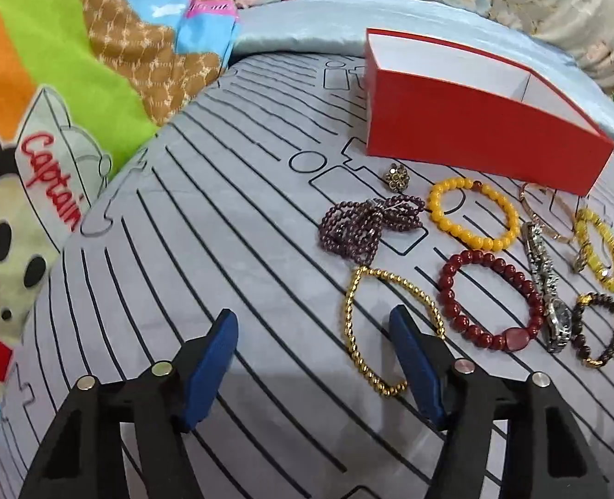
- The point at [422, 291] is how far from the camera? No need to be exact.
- It's roughly 13 centimetres from the lens.
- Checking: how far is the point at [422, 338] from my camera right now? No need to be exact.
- 9 centimetres from the camera.
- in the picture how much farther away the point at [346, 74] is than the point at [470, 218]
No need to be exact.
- The point at [346, 74] is farther by 14 centimetres.
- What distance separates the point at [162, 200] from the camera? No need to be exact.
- Roughly 17 centimetres from the viewpoint.
